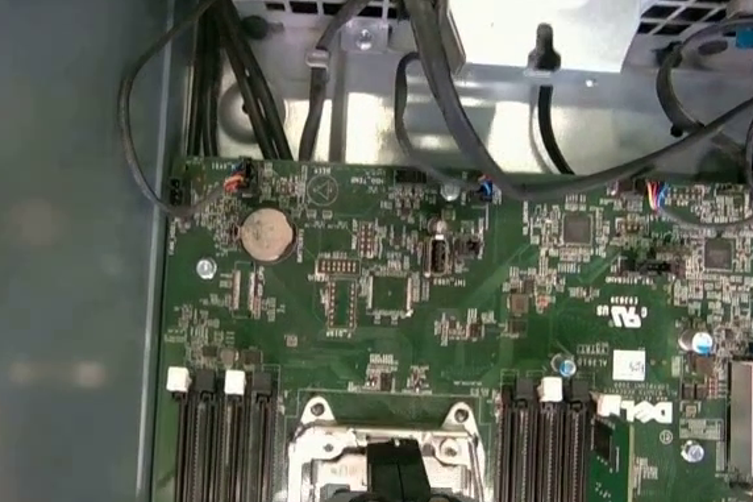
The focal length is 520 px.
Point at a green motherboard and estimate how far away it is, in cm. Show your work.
Position in the image: (585, 324)
Edge pixels: (160, 355), (732, 364)
Apparent size = √((732 - 160)² + (364 - 355)²) = 572 px
True size ≈ 22.7 cm
Depth = focal length · true size / apparent size = 520 · 22.7 / 572 = 20.6 cm
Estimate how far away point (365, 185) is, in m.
0.207
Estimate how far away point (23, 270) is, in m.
0.121
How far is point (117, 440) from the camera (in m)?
0.176
